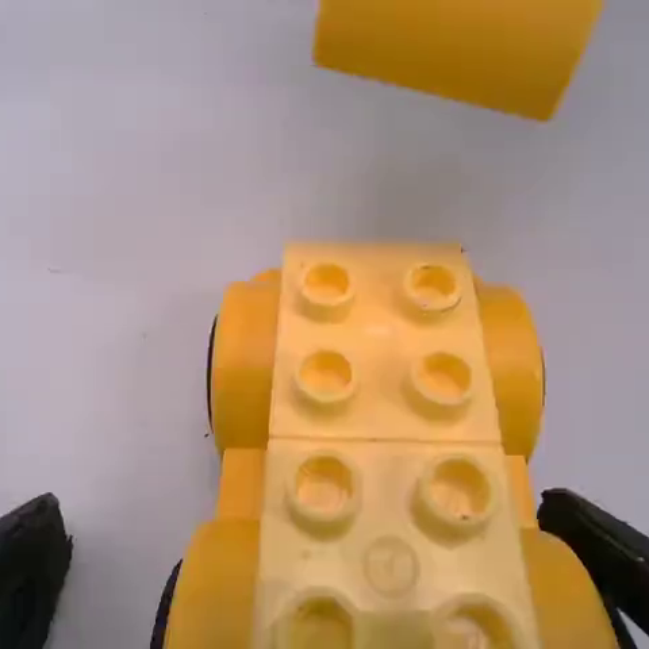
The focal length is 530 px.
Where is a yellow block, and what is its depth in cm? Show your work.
Location: (502, 54)
Edges: (315, 59), (578, 59)
Apparent size = 578 - 315 = 263 px
True size ≈ 3.4 cm
Distance from the camera = focal length × true size / apparent size = 530 × 3.4 / 263 = 6.9 cm
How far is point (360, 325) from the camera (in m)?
0.083
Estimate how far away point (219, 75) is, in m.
0.200
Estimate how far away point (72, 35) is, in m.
0.222
